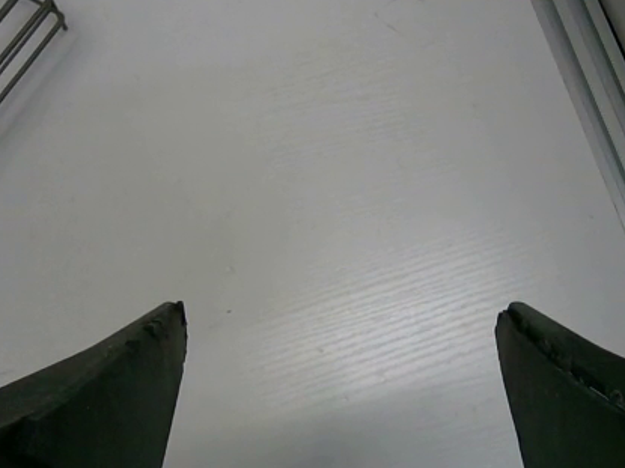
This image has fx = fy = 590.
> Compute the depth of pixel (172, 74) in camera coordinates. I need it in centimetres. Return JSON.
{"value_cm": 40.7}
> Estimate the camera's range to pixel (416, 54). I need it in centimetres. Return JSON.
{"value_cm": 39.5}
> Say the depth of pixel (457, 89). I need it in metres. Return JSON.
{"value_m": 0.387}
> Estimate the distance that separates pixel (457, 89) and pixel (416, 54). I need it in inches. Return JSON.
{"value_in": 1.5}
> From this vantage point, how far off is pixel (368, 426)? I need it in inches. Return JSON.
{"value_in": 13.5}
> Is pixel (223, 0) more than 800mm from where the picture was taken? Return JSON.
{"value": false}
